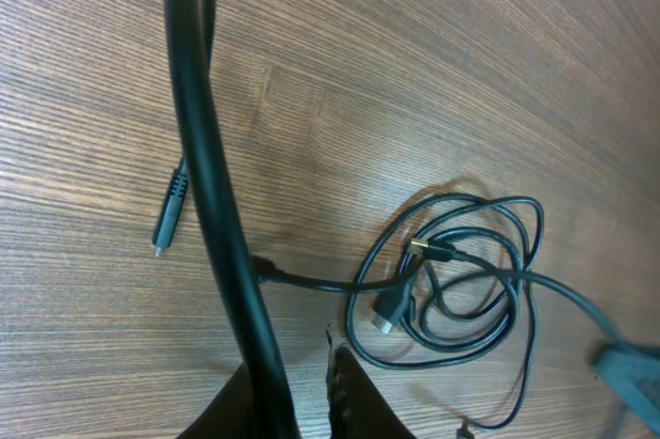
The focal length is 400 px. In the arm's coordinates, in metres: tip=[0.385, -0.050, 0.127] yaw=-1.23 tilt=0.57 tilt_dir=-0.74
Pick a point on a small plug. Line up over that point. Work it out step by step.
Small plug: pixel (163, 228)
Spot straight below the gripper: (177, 238)
Error right in the picture ≈ -0.007 m
Error up in the picture ≈ 0.006 m
Picture right, in the arm's axes = (cos(yaw), sin(yaw)) = (cos(-1.23), sin(-1.23)) = (0.334, -0.942)
Picture up, in the arm's axes = (-sin(yaw), cos(yaw)) = (0.942, 0.334)
Move = error right × picture right + error up × picture up = -0.007 × (0.334, -0.942) + 0.006 × (0.942, 0.334) = (0.003, 0.009) m
Goal = tip + move = (0.385, -0.050) + (0.003, 0.009) = (0.388, -0.041) m
Length of the move = √(0.003² + 0.009²) = 0.009 m
Lined up before moving (within 0.02 m)? 0.009 < 0.02, so yes
